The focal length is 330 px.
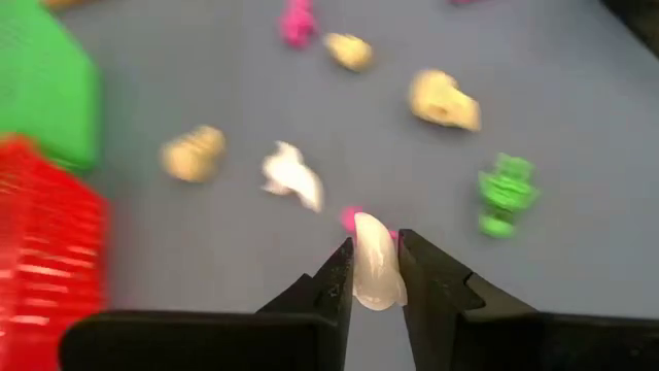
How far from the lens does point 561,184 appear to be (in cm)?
14.5

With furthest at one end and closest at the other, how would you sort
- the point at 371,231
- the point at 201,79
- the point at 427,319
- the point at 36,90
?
1. the point at 201,79
2. the point at 36,90
3. the point at 371,231
4. the point at 427,319

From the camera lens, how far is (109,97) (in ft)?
0.785

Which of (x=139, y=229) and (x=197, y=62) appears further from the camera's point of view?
(x=197, y=62)

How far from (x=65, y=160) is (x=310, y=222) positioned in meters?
0.156

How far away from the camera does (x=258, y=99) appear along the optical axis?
20.4 centimetres

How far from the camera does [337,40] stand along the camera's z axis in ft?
0.625

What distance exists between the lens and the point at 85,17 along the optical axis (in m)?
0.282

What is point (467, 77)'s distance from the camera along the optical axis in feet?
0.572

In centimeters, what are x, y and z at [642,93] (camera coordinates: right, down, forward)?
(14.1, -4.3, 15.0)

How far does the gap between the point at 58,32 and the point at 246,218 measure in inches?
7.04

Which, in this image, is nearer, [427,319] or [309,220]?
[427,319]

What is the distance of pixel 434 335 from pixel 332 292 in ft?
0.073

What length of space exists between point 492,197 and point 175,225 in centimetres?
16.3

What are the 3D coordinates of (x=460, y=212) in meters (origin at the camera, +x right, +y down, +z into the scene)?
(0.058, 0.011, 0.151)

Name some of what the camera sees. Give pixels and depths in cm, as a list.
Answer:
- tabletop [206, 103]: 21.4 cm
- white trinket [375, 262]: 9.8 cm

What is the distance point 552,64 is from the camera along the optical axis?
0.543 feet

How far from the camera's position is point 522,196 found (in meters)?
0.138
